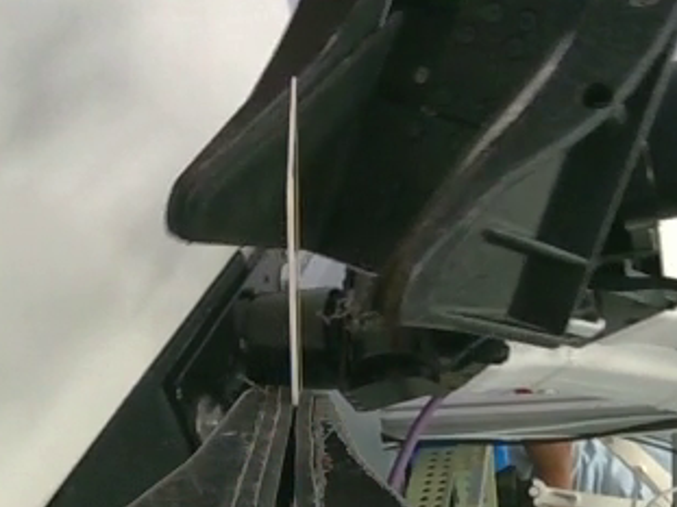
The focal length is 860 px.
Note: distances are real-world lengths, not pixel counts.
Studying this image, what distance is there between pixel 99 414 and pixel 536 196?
232 mm

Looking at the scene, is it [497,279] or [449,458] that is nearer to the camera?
[497,279]

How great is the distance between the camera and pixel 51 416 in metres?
0.334

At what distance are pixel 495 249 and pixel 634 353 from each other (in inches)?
10.82

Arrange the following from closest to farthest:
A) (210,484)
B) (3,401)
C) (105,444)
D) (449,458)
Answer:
(210,484) < (3,401) < (105,444) < (449,458)

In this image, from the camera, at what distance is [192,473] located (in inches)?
3.87

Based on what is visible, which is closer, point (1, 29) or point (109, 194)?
point (1, 29)

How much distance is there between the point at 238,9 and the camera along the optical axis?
578 millimetres

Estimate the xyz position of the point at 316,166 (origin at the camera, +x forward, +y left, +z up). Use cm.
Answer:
(23.1, 0.6, 2.3)

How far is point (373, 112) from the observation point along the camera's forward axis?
0.249 meters

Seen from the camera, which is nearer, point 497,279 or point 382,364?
point 497,279

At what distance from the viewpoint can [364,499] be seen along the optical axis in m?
0.091

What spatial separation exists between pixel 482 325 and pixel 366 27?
3.40 inches

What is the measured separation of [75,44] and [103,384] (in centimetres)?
15.1

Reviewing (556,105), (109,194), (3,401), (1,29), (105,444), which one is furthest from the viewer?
(109,194)

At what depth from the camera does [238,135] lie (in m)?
0.199

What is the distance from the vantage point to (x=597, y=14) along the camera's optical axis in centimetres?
21.7

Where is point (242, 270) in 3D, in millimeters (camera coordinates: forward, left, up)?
(531, 60, -11)

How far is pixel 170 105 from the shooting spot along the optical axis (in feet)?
1.532

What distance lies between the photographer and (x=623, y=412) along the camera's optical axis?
801 millimetres

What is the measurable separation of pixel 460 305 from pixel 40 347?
0.200 metres

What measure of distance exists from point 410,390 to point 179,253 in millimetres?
143

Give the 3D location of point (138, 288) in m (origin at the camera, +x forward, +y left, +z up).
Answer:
(0.411, 0.097, -0.017)
